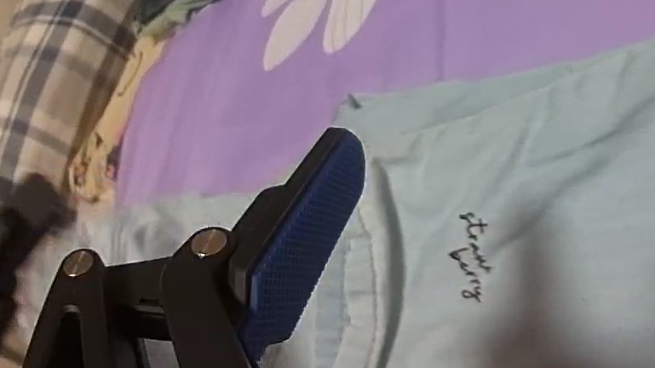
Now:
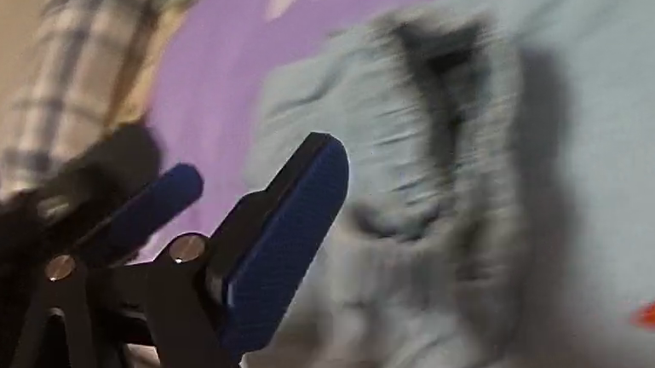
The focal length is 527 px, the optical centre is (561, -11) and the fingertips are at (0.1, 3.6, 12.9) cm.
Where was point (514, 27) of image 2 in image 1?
[612, 119]
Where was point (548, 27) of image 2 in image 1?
[654, 123]
